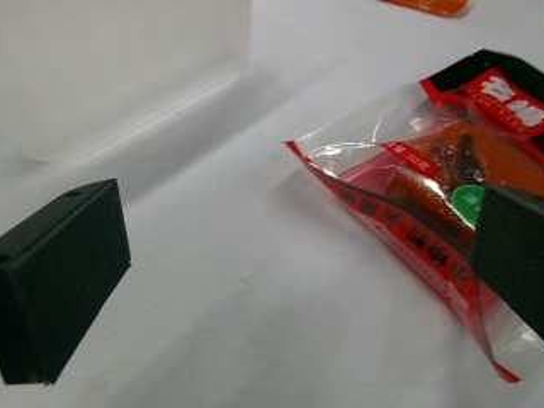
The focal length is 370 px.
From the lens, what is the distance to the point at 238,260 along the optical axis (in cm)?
14.7

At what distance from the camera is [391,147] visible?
0.147 m

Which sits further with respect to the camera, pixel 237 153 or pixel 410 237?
pixel 237 153

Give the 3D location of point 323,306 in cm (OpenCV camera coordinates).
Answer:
(1.9, 3.8, 13.5)

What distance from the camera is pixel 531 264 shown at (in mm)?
75

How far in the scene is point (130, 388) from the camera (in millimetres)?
122

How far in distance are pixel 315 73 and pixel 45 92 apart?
134 millimetres

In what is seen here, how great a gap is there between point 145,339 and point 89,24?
118 millimetres

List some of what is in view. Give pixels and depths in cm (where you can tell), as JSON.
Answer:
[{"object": "red-and-black snack packet", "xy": [458, 160], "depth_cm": 13.9}, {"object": "clear plastic container", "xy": [84, 68]}]

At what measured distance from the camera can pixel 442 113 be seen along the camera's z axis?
0.567 feet

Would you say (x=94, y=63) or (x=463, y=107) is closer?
(x=94, y=63)

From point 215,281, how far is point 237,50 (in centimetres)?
12.6

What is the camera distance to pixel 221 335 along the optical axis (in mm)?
131

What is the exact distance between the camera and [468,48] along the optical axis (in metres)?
0.219

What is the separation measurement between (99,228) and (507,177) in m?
0.137

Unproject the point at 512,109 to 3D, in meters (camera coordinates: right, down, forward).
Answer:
(0.115, -0.045, 0.174)

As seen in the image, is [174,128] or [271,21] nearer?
[174,128]

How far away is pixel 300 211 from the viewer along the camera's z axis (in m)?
0.159
